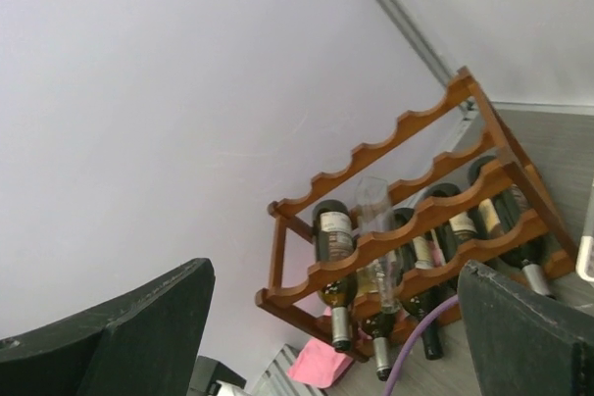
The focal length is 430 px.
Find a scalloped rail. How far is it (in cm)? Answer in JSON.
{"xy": [414, 121], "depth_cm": 67.5}
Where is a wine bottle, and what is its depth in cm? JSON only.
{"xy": [503, 209], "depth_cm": 68.0}
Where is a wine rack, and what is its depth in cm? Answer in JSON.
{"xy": [512, 170], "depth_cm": 48.2}
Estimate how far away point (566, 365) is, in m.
0.078
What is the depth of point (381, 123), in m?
0.963
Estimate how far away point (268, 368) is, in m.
0.988
